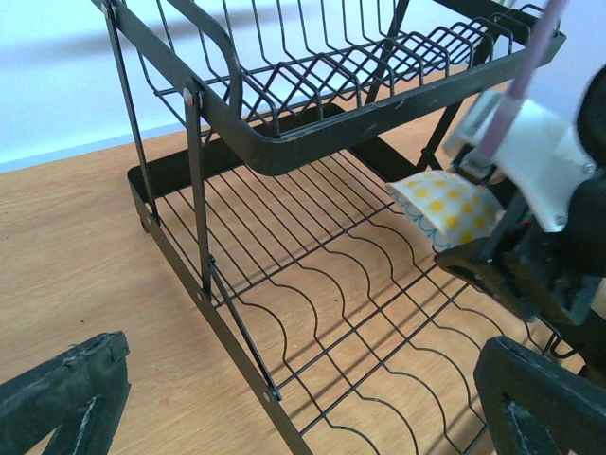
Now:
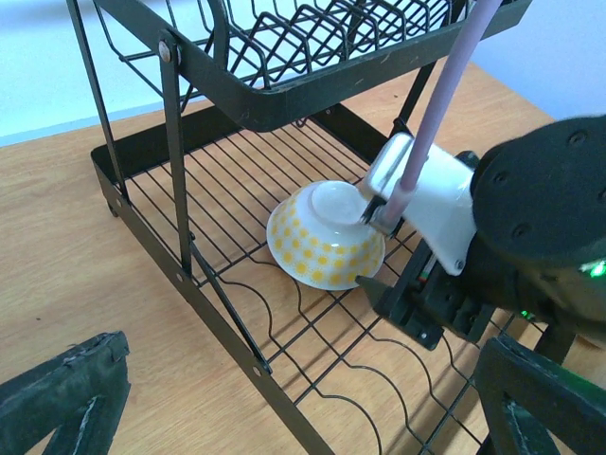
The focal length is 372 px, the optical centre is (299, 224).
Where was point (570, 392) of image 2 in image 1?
on the gripper
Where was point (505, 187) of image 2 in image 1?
moved
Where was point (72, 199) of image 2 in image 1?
[115, 210]
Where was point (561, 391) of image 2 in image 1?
on the gripper
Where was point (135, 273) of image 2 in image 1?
[171, 282]
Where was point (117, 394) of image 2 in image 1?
on the gripper
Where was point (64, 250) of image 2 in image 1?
[107, 258]
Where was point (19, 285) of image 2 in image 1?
[66, 289]
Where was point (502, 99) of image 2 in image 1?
hidden
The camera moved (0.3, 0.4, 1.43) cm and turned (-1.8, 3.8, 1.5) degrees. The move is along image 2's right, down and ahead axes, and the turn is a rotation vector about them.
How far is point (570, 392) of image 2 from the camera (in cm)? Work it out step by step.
Match in image 1: it moves with the camera, so can't triangulate
Estimated depth ≈ 6.3 cm
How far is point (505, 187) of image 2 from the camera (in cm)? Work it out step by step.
Match in image 1: it moved, so can't triangulate
Estimated depth ≈ 14.0 cm
